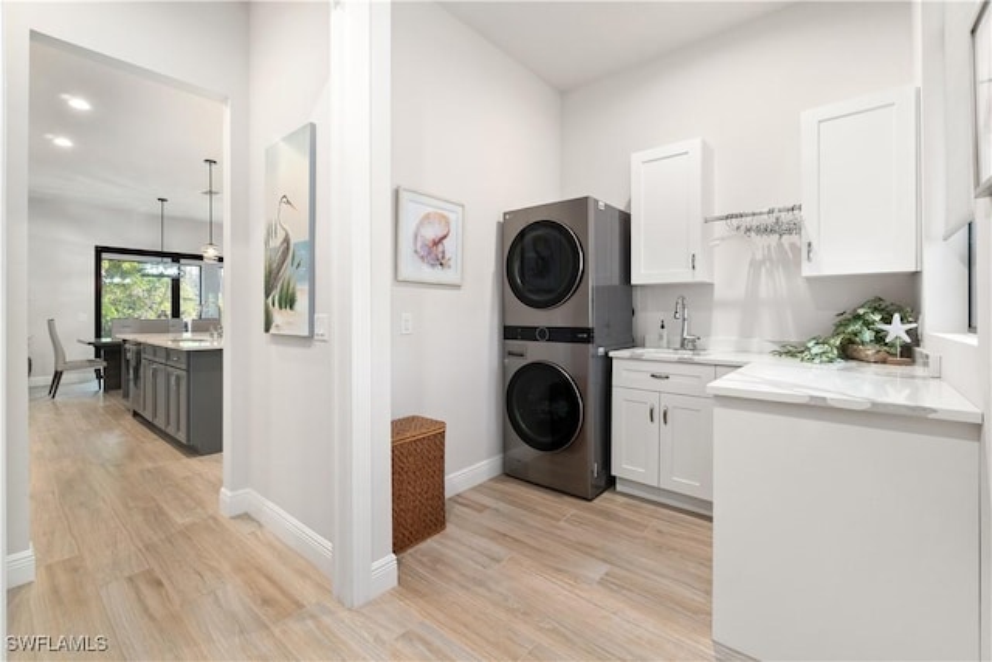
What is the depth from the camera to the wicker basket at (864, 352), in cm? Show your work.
Edges: (843, 352), (889, 355)
Physical size across the line of sight: about 21.9 cm
Size in the image = sqrt((889 - 843)^2 + (355 - 352)^2) = 46 px
Focal length: about 440 px
Depth = focal length * physical size / size in the image = 440 * 21.9 / 46 = 209.5 cm
